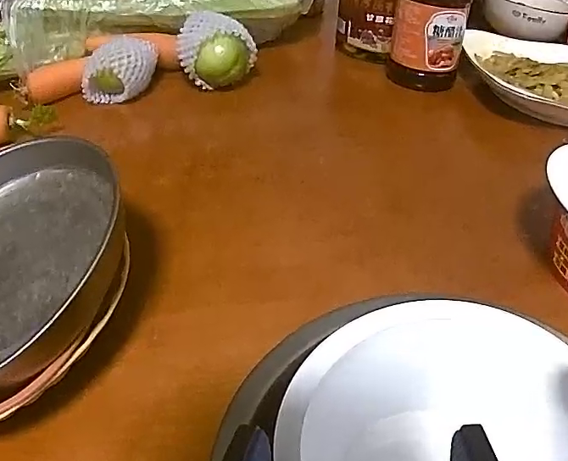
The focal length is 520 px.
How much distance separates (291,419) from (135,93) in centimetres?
34.0

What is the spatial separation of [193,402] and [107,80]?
0.288 m

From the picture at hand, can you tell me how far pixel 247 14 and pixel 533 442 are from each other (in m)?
0.415

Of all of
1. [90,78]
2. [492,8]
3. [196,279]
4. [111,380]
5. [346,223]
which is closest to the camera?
[111,380]

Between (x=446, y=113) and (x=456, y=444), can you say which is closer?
(x=456, y=444)

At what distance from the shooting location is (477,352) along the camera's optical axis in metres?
0.166

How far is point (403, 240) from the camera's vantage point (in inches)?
10.87

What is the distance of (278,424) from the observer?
0.135 meters

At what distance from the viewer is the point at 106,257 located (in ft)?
0.612

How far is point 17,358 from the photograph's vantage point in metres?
0.158

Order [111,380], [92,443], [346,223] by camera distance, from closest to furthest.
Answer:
[92,443] < [111,380] < [346,223]

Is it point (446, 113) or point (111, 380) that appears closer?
point (111, 380)

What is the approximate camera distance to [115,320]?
0.768 feet

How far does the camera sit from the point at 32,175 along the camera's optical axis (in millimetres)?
251

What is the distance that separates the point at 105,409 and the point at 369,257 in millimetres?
150

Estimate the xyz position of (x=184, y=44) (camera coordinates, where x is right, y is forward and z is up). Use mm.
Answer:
(-82, 394, 149)

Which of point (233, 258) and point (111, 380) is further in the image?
point (233, 258)

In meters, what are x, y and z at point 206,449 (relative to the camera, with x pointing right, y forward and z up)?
(-0.032, 0.185, -0.082)

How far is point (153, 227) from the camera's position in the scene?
28.5 centimetres

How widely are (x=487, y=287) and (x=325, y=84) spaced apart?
246mm

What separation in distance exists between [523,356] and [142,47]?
369 millimetres

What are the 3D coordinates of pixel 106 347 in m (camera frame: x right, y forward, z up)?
(-0.082, 0.222, -0.050)

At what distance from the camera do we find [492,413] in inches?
6.61
